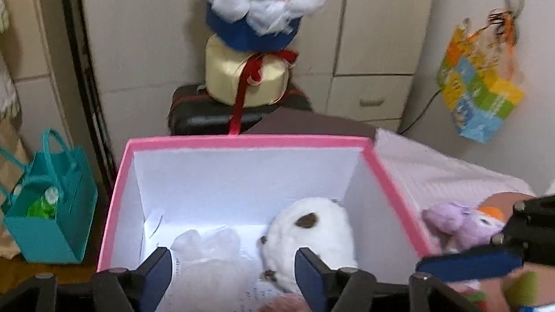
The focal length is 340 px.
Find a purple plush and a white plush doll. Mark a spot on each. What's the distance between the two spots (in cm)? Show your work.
Purple plush: pixel (470, 228), depth ~ 27.8 cm
White plush doll: pixel (315, 224), depth ~ 25.6 cm
Gap in the image plane ~ 18.0 cm
Depth gap = 27.8 - 25.6 = 2.2 cm
Total distance = sqrt(gap in the image plane**2 + depth gap**2) = sqrt(18.0**2 + 2.2**2) = 18.1 cm
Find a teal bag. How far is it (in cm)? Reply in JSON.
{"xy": [59, 240], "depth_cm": 76.4}
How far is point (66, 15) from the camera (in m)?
0.54
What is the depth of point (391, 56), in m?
0.99
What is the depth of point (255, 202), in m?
0.32
